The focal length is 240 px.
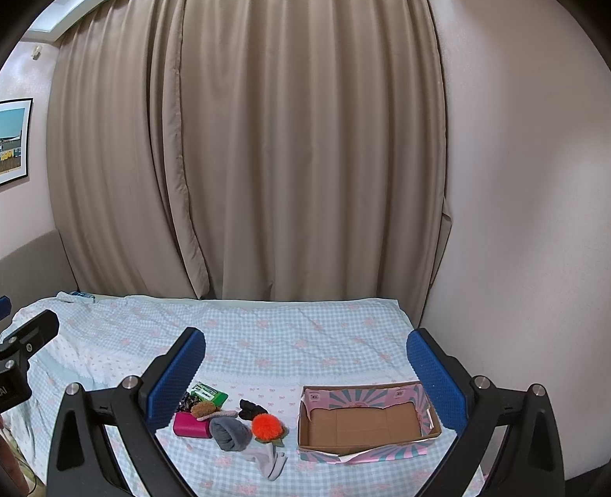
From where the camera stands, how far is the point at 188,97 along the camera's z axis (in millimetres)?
736

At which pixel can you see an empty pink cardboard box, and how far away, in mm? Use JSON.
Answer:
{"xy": [364, 425], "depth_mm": 478}

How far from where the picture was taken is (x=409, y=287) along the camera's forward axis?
106.5 cm

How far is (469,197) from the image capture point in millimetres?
683

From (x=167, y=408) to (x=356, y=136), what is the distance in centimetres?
92.5

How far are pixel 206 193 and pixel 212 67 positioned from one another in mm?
548

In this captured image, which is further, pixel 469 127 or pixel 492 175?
pixel 469 127

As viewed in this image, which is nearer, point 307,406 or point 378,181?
point 307,406

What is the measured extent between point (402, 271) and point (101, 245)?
5.084 feet

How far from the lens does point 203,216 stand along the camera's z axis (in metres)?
0.975

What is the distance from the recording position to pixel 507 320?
18.88 inches

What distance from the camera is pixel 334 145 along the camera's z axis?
81.1cm

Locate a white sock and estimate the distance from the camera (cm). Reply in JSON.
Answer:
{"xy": [270, 462], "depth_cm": 39.1}

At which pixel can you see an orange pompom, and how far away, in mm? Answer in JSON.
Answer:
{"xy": [267, 426], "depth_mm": 447}

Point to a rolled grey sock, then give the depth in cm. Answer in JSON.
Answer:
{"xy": [230, 433], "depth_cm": 41.4}

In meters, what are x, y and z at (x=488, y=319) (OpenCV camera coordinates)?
(0.573, 0.213, 0.569)

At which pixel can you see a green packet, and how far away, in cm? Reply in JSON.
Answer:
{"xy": [208, 394], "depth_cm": 54.1}

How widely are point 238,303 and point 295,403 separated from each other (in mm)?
505

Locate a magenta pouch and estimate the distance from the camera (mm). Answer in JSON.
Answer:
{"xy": [191, 428], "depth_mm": 428}

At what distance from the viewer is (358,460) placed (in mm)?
371

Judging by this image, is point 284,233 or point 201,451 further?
point 284,233

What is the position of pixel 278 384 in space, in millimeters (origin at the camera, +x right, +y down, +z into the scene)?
(-79, 396, 625)

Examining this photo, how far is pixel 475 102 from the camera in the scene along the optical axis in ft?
1.767
